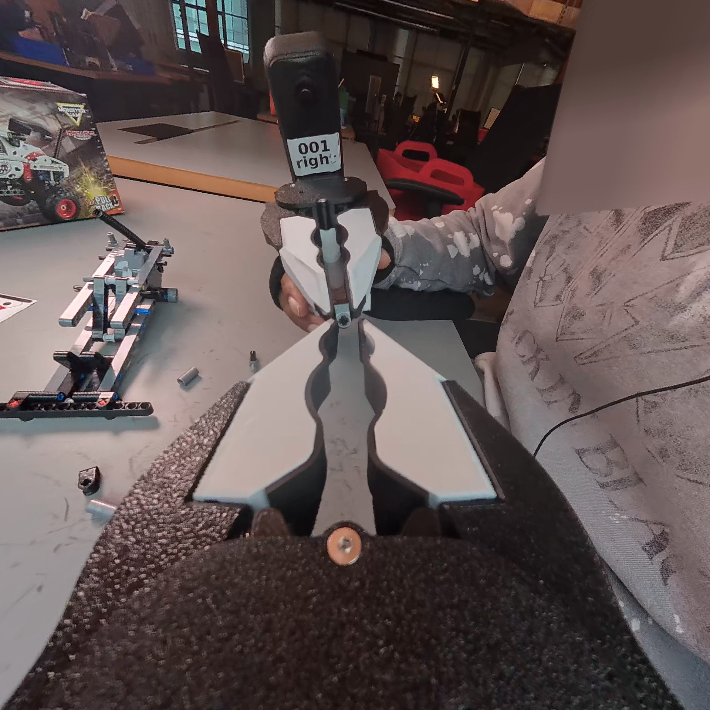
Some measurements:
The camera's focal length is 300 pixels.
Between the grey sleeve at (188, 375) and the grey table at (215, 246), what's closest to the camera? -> grey sleeve
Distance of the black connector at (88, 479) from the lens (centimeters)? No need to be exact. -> 17
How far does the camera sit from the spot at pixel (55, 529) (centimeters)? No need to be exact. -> 16
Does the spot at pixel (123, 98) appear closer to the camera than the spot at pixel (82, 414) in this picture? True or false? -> False.
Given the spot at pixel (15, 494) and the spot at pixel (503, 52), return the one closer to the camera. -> spot at pixel (15, 494)
